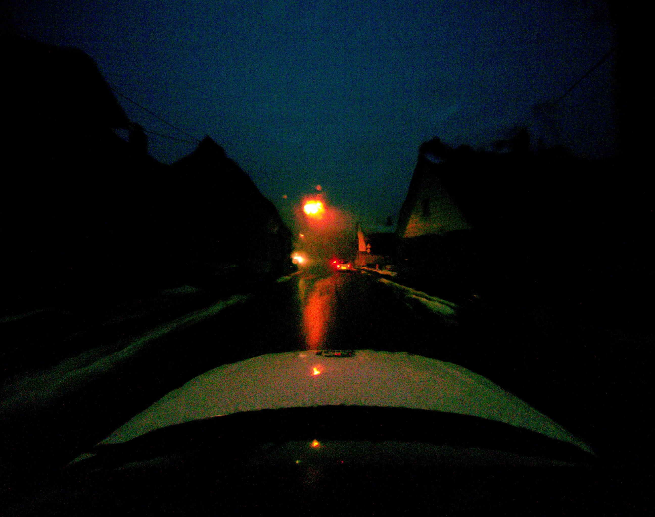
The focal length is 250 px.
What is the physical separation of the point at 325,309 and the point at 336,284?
6.98m

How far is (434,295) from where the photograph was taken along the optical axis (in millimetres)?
9265

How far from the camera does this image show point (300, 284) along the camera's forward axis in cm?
4342

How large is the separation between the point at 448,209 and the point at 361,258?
82.3 ft

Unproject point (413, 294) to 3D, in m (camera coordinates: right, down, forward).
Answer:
(3.28, 1.49, 9.86)

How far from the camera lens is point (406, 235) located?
598 inches

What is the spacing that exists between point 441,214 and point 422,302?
5.33m

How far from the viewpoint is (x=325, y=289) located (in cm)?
1213

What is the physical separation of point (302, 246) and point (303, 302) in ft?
117

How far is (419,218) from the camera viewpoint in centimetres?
1369

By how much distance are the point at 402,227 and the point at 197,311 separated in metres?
12.9

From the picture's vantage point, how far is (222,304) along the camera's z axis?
7660 mm

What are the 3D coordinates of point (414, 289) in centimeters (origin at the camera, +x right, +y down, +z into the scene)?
(382, 149, 1141)

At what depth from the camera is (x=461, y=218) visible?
10.4 m

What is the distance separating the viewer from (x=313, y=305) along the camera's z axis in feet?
25.4

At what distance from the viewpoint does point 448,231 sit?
444 inches

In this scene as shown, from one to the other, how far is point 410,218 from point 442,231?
330 cm

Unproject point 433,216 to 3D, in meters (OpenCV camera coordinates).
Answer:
(5.14, -2.01, 12.45)
